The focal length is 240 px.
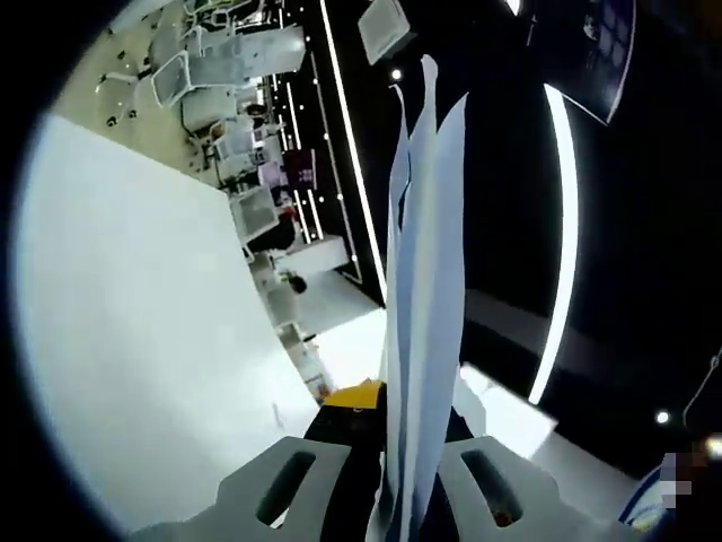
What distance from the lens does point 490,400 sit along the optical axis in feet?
8.390

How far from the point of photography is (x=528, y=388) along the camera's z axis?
2.464 m

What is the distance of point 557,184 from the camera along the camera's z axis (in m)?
1.565

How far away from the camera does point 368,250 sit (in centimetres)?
545.3

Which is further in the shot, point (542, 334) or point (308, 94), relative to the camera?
point (308, 94)

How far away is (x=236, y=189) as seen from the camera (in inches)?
121.83

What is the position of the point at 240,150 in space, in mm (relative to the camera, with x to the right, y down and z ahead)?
(-2027, -1716, 2605)

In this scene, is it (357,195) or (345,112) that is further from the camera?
(357,195)

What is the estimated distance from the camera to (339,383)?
334.7 centimetres

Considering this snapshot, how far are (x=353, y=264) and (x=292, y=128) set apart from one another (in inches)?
167.83

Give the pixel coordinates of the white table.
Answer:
(135, 339)

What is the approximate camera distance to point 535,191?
70.28 inches

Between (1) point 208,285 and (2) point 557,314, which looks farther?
(2) point 557,314

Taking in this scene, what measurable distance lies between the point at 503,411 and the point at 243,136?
196.59 inches

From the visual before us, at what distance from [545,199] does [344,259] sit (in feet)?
17.062

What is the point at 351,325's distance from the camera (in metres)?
4.871

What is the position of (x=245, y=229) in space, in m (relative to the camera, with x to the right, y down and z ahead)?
(-1.186, -0.360, 1.770)

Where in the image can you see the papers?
[423, 316]

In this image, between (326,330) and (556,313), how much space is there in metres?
4.282
